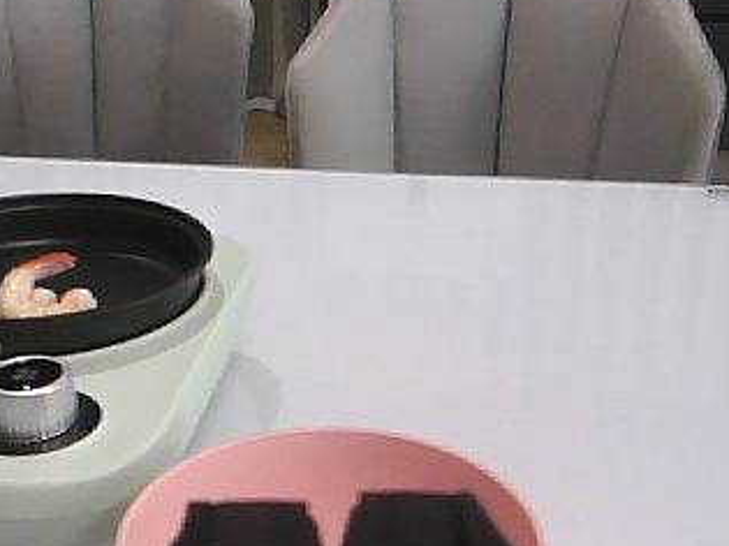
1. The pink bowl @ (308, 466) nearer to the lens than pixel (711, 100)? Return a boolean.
true
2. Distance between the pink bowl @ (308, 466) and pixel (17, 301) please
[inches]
6.0 in
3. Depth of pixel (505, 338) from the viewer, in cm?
63.3 cm
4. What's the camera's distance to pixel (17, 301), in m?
0.484 m
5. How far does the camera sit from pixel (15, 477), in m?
0.381 m
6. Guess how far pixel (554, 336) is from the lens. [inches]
25.1 in
